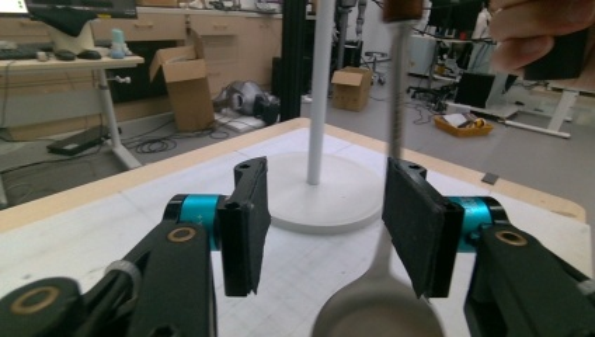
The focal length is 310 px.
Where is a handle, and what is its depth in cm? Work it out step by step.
Position in the image: (559, 66)
Edge pixels: (555, 37), (555, 79)
Span in the image = 79 - 37 = 42 px
True span: about 2.1 cm
Depth = focal length * true span / span in the image = 310 * 2.1 / 42 = 15.5 cm
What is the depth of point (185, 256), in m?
0.06
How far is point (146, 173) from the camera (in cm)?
47.7
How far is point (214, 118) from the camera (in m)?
2.34
